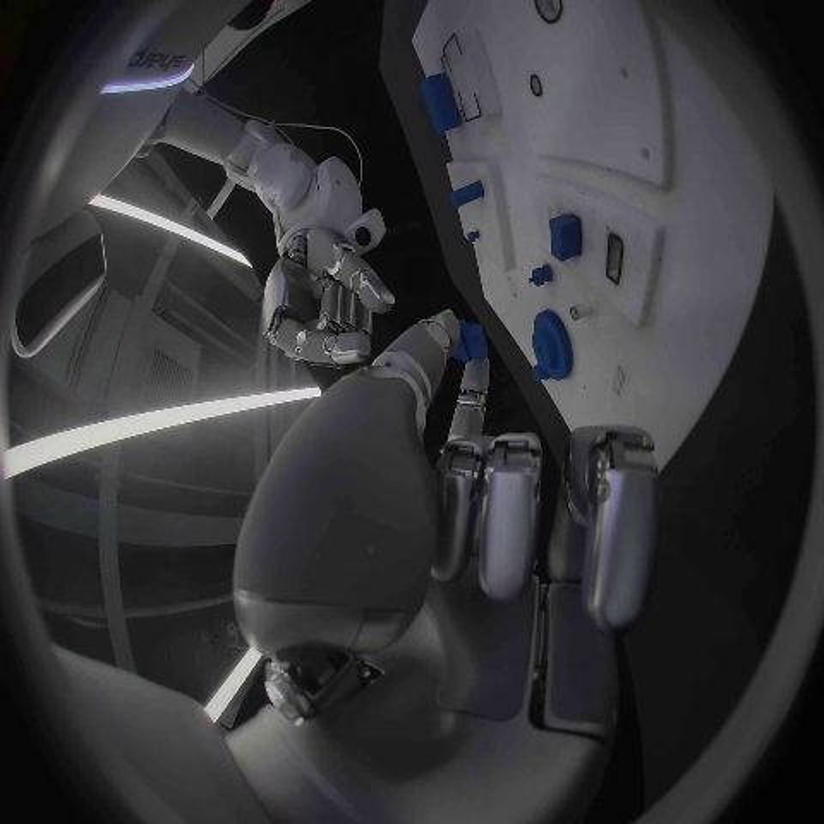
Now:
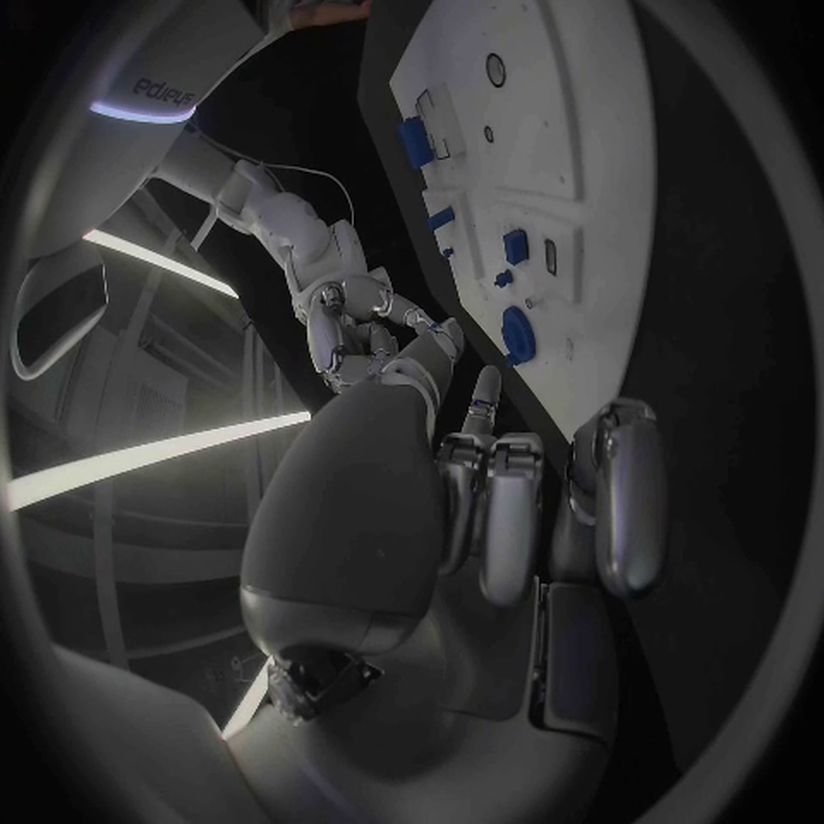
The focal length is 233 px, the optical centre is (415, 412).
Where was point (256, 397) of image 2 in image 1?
[269, 369]
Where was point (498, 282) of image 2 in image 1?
[534, 278]
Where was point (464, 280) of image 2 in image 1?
[490, 270]
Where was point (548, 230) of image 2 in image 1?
[615, 222]
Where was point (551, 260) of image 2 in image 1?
[615, 262]
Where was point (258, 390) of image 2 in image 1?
[271, 362]
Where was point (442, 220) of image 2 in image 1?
[468, 196]
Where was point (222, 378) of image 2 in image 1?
[236, 348]
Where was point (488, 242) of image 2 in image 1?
[524, 228]
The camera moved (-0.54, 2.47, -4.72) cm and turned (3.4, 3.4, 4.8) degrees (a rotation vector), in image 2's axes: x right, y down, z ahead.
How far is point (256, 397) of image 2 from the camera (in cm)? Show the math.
Same point in image 1: (269, 369)
Lens distortion: too large to triangulate
Depth by eye ≈ 244.4 cm
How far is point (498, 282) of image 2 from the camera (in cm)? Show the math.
Same point in image 1: (534, 278)
Lens distortion: too large to triangulate
Depth by eye ≈ 24.2 cm
